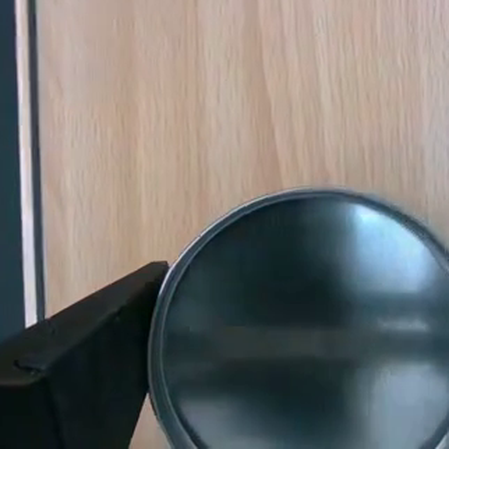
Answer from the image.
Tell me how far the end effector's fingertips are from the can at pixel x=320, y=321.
About 0.017 m straight-line.
